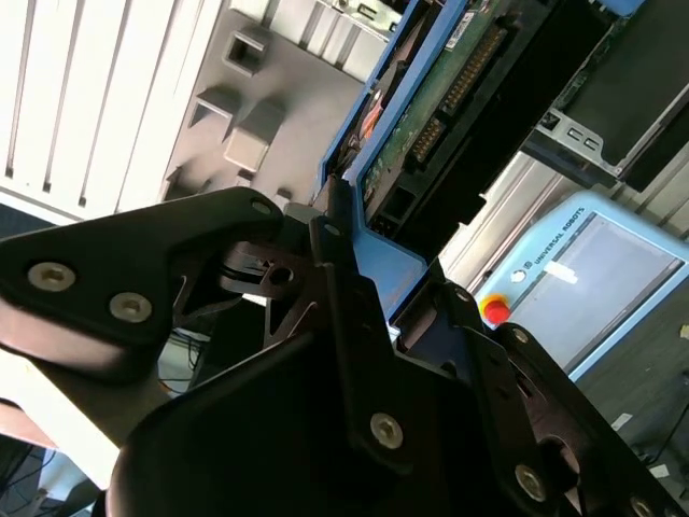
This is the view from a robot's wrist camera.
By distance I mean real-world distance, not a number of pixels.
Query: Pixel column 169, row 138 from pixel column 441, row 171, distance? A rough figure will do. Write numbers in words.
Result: Forty-one centimetres
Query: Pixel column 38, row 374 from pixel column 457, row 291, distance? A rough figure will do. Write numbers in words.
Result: Eleven centimetres
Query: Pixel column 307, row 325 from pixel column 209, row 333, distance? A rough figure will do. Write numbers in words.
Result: One hundred thirty-seven centimetres
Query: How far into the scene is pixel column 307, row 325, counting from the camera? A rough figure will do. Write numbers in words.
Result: Ten centimetres
